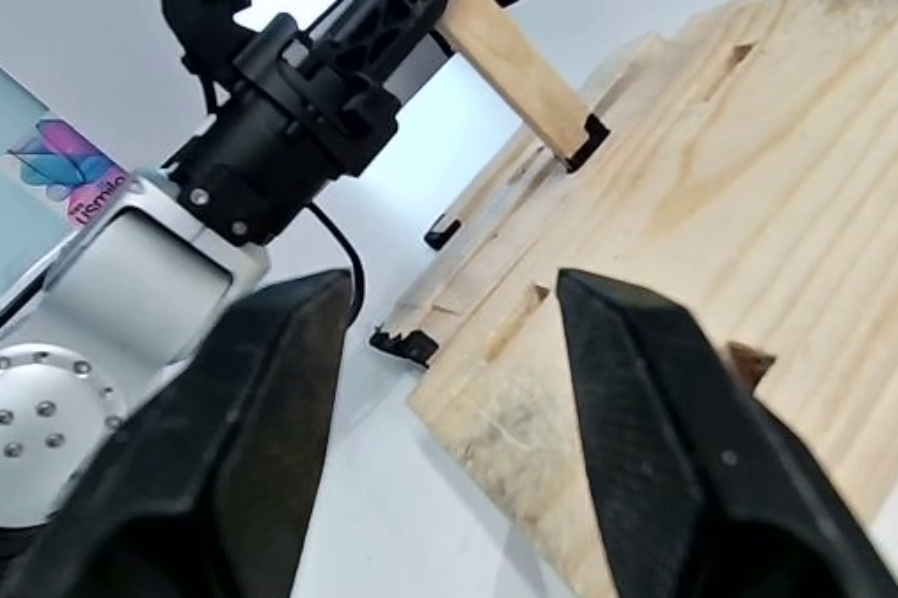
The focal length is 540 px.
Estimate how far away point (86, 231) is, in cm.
20.3
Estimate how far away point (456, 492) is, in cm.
19.9
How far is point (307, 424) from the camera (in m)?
0.078
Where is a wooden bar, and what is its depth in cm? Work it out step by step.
Location: (510, 55)
Edges: (494, 90), (537, 50)
Size in the image = √((537 − 494)² + (90 − 50)²) = 59 px
Physical size ≈ 2.7 cm
Distance from the camera = focal length × physical size ÷ size in the image = 540 × 2.7 ÷ 59 = 24.7 cm
